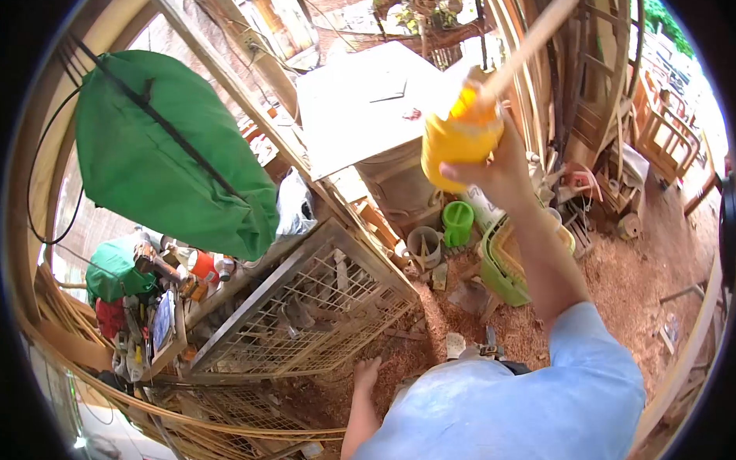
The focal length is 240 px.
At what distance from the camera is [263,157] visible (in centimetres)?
73.2

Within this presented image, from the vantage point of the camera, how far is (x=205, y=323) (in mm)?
962

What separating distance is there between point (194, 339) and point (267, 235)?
123.1cm

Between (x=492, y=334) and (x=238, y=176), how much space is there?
1465mm

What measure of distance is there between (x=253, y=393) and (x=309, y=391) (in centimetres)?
43.5

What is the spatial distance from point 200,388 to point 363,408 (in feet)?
4.041

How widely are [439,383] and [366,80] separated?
68.8 cm

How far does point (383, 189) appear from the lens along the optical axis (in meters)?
0.745

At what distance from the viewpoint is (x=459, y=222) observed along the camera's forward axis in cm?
94.0

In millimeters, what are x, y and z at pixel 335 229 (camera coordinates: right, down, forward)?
(-73, -1, 537)

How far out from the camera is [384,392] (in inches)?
47.18

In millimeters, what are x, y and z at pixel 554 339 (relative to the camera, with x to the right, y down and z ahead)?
(272, 161, 243)

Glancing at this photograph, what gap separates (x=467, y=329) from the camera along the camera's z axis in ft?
4.121

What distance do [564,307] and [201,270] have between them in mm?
815

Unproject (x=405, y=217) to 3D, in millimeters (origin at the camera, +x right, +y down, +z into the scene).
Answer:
(142, -45, 895)

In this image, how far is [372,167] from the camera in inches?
26.73

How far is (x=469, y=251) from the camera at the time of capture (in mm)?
1438

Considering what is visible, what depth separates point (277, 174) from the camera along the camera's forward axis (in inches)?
25.36
